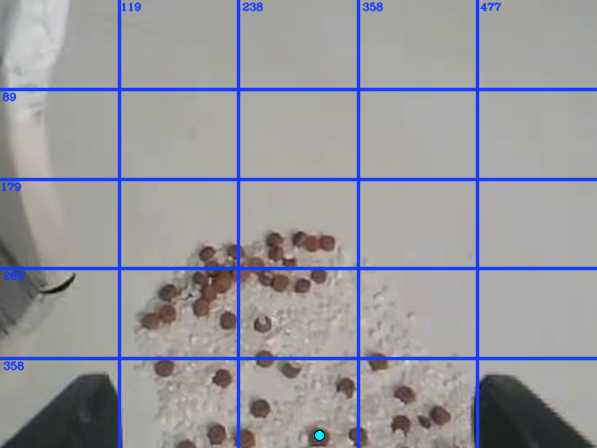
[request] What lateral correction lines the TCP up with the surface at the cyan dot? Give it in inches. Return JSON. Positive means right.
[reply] {"right_in": 0.4}
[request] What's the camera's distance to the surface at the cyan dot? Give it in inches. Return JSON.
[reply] {"answer_in": 13.2}
